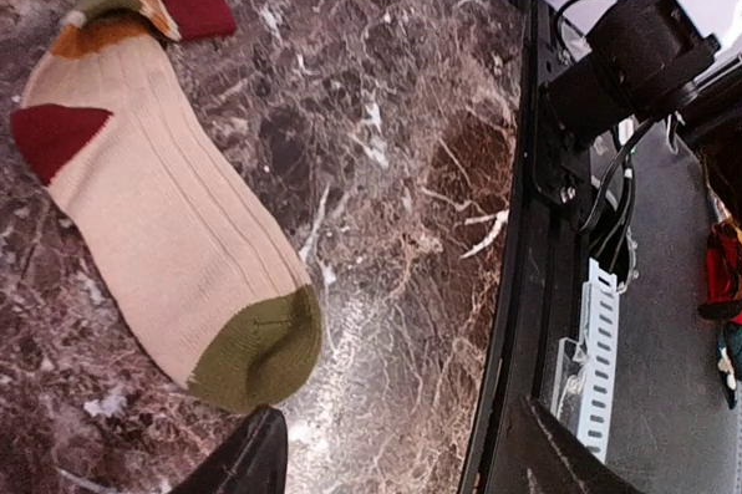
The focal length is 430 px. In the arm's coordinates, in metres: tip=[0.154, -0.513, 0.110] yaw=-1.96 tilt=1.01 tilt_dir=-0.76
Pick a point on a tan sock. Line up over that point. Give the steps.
Tan sock: pixel (203, 273)
Going straight down, the gripper lands at: (286, 412)
Error right in the picture ≈ -0.042 m
Error up in the picture ≈ 0.054 m
Picture right, in the arm's axes = (cos(yaw), sin(yaw)) = (cos(-1.96), sin(-1.96)) = (-0.379, -0.925)
Picture up, in the arm's axes = (-sin(yaw), cos(yaw)) = (0.925, -0.379)
Move = error right × picture right + error up × picture up = -0.042 × (-0.379, -0.925) + 0.054 × (0.925, -0.379) = (0.066, 0.018) m
New position = tip + move = (0.154, -0.513) + (0.066, 0.018) = (0.220, -0.495) m
Length of the move = √(0.066² + 0.018²) = 0.068 m
Already lined up (within 0.02 m)? 0.068 ≥ 0.02, so no
